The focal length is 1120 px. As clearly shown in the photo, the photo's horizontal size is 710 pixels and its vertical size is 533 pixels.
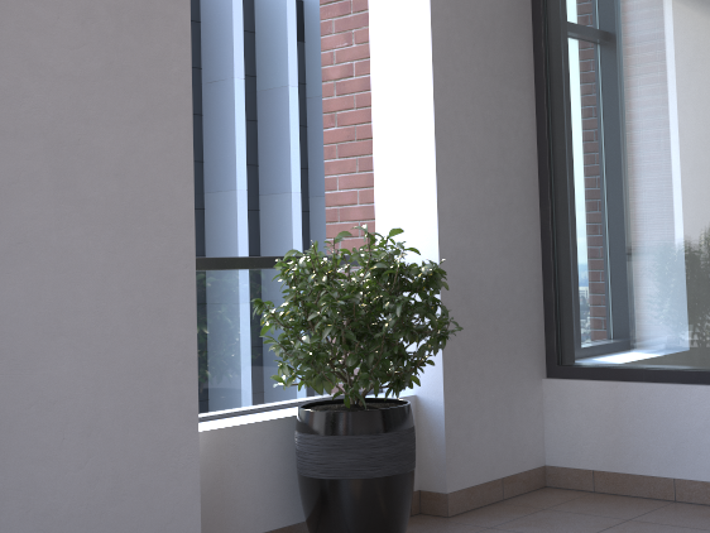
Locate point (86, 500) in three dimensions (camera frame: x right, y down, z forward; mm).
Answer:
(-794, 692, 3428)

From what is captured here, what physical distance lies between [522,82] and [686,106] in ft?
2.63

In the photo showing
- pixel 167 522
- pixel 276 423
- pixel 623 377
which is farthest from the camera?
pixel 623 377

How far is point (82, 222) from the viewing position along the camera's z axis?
3432 millimetres

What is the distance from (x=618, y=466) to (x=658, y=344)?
22.8 inches

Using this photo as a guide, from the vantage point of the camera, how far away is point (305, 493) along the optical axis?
4051 mm

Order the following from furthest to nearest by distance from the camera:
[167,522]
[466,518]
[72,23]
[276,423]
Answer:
[466,518]
[276,423]
[167,522]
[72,23]

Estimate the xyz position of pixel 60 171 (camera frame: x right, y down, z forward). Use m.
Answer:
(-0.88, -0.29, 3.38)

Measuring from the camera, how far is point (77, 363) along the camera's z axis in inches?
134

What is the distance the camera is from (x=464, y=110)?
16.0ft

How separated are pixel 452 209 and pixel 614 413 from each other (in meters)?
1.19

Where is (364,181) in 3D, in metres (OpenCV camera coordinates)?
(0.04, -0.38, 4.98)

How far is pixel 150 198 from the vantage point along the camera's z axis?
3.62 meters

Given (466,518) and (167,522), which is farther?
(466,518)

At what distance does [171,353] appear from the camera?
3.67 metres

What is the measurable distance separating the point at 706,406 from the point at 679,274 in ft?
1.88

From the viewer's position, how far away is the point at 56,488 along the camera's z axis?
335 centimetres

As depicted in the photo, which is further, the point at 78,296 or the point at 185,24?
the point at 185,24

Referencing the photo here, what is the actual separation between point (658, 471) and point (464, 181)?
1.52 metres

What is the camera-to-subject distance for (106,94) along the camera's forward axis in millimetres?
3501

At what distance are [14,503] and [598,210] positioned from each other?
9.59 ft

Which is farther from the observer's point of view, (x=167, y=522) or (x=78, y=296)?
(x=167, y=522)

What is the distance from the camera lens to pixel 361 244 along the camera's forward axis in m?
5.00
